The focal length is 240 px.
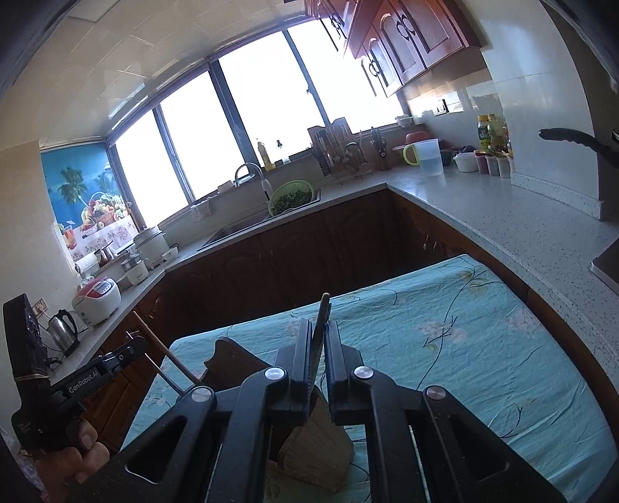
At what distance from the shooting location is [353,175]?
1.39 m

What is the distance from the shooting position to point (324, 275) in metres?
1.25

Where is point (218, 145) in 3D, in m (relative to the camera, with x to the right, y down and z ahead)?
(-0.744, -0.928, 1.573)

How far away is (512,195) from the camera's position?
453mm

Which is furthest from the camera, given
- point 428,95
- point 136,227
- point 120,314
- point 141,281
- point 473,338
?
point 136,227

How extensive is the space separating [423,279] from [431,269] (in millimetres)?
38

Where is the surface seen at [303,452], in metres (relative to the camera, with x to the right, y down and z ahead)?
(-0.007, 0.130, 0.127)

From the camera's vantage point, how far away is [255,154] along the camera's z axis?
1584 millimetres

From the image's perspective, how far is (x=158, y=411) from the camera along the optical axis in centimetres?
32.7

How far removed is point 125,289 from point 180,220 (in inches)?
28.51

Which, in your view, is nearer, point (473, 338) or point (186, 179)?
point (473, 338)

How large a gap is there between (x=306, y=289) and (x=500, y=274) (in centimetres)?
103.5

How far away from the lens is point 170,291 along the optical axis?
1.28 m

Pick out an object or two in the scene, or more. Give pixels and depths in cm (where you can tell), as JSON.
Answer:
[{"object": "kettle", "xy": [64, 333]}, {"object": "stone counter", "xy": [503, 217], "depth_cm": 38.8}]

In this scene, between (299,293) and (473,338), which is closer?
(473,338)

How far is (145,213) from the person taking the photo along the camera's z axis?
1.77 meters

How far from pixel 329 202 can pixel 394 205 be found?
0.31m

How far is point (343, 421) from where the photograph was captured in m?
0.06
